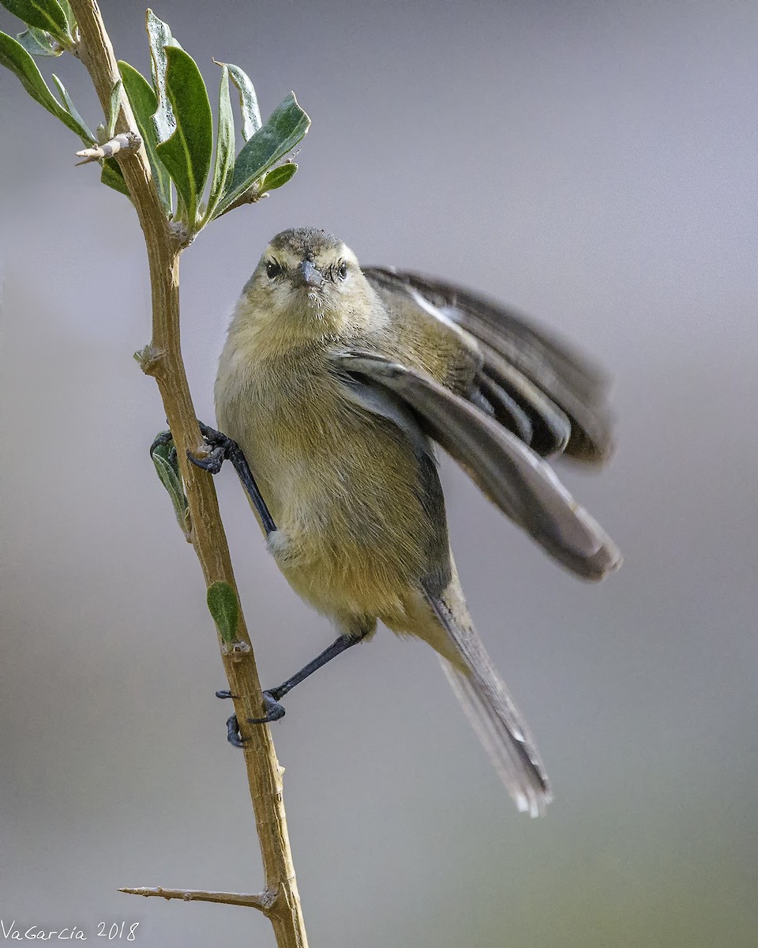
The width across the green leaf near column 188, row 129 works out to 0.8 cm.
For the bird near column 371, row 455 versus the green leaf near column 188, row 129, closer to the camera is the green leaf.
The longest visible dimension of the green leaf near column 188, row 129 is 2.4 cm.
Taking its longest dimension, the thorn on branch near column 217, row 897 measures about 2.3 cm.
